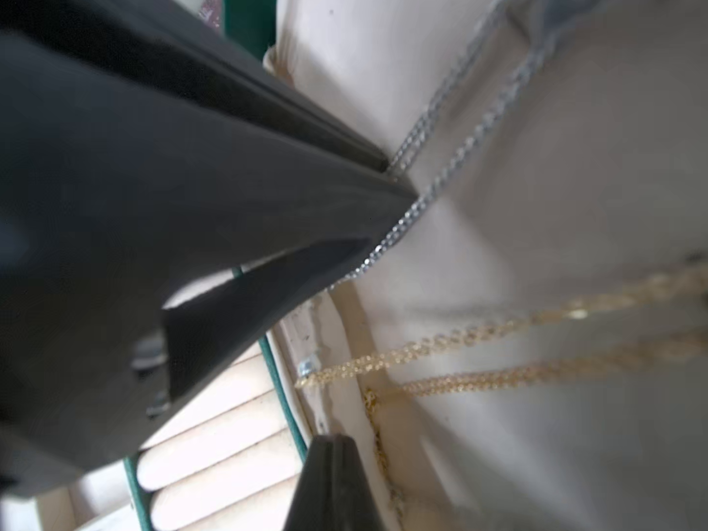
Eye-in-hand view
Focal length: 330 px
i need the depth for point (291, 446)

I'd say 0.128 meters.

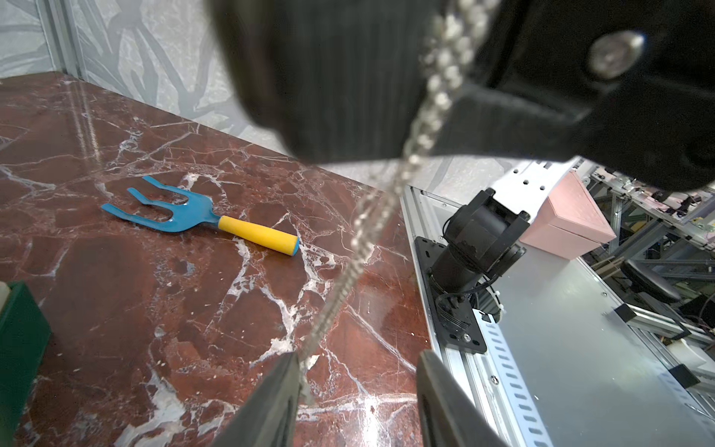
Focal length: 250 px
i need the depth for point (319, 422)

I'd say 0.216 meters.

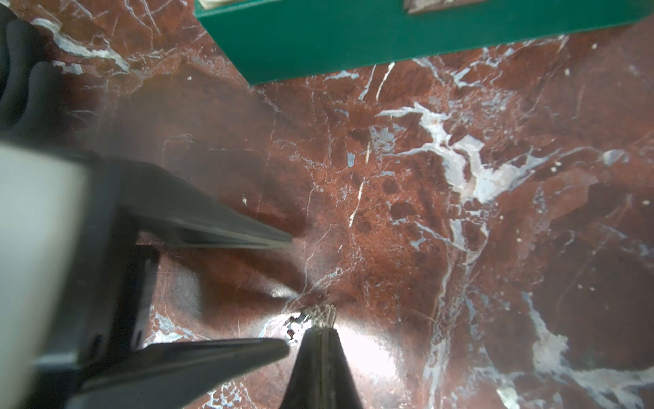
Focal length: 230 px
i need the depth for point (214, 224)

I'd say 0.109 meters.

